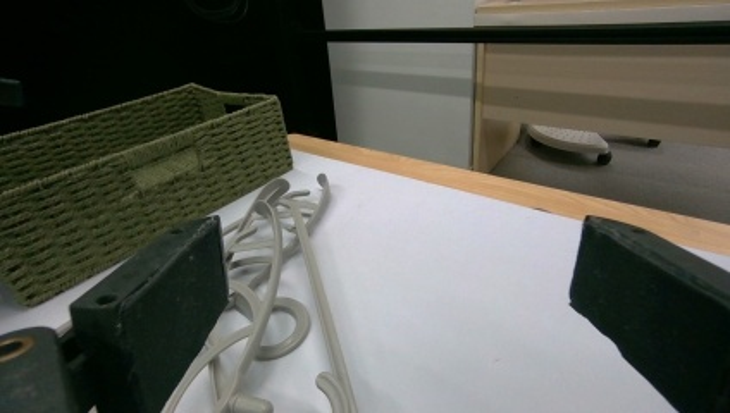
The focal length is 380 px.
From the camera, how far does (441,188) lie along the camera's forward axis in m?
0.515

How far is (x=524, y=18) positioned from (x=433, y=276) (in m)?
1.175

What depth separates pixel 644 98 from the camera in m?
1.188

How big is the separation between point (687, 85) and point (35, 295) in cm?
156.8

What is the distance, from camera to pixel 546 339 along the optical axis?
0.296 meters

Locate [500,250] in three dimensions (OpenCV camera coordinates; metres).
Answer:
(0.143, 0.047, 0.395)

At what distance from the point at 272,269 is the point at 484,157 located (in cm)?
144.2

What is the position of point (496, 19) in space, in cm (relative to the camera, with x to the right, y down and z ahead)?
(45.1, -63.6, 126.8)

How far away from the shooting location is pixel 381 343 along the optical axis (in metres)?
0.311

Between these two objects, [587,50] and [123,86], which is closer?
[123,86]

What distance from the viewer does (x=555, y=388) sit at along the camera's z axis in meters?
0.262

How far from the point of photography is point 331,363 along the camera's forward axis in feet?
0.977

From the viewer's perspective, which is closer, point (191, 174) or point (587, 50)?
point (191, 174)

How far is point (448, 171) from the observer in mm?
593

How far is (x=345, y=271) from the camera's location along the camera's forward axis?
0.391 metres

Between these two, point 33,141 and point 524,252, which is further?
point 33,141

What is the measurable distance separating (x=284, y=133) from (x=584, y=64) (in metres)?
1.127

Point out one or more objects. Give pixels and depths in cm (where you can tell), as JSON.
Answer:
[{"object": "hangers", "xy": [276, 258]}, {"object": "basket", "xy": [129, 172], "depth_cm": 42.8}]
